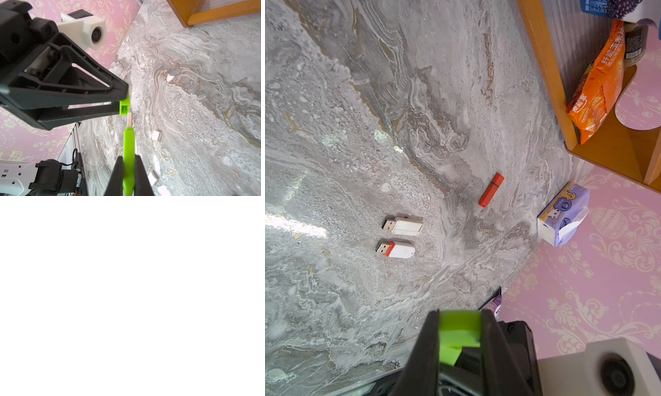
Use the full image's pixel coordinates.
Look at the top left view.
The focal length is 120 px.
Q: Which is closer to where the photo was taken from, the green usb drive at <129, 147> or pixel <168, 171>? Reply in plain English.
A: Measured from the camera, the closer of the green usb drive at <129, 147> and pixel <168, 171> is the green usb drive at <129, 147>.
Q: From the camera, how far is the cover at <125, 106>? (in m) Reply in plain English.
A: Relative to the camera, the cover at <125, 106> sits at a depth of 0.105m.
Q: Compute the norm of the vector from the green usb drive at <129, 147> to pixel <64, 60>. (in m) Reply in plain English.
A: The 3D distance between the green usb drive at <129, 147> and pixel <64, 60> comes to 0.088m.
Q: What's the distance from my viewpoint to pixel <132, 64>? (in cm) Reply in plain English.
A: The estimated depth of pixel <132, 64> from the camera is 43.2cm.
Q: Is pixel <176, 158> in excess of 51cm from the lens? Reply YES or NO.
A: NO
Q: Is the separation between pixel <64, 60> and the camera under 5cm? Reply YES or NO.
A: NO
